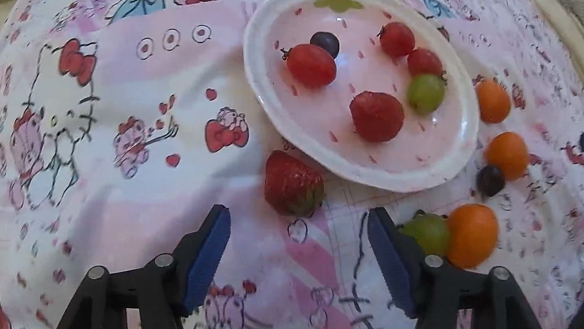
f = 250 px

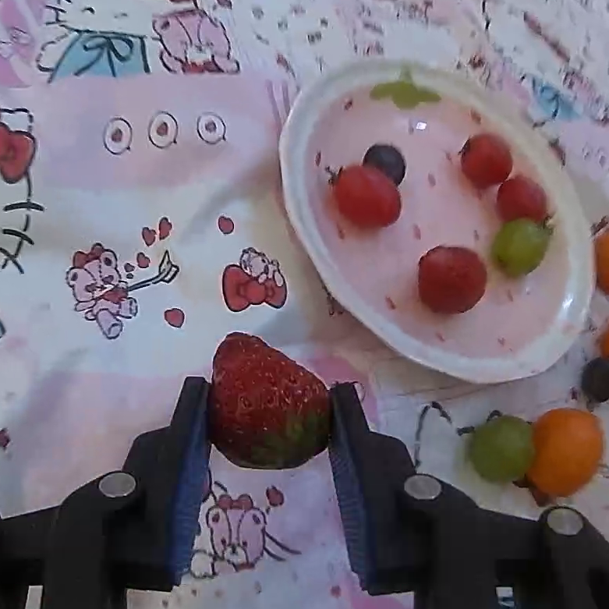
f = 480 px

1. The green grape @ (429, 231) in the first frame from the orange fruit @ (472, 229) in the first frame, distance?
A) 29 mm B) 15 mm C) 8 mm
A
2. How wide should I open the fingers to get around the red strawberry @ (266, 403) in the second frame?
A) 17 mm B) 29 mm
B
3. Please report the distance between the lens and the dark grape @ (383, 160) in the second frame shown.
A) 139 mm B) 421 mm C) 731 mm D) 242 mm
D
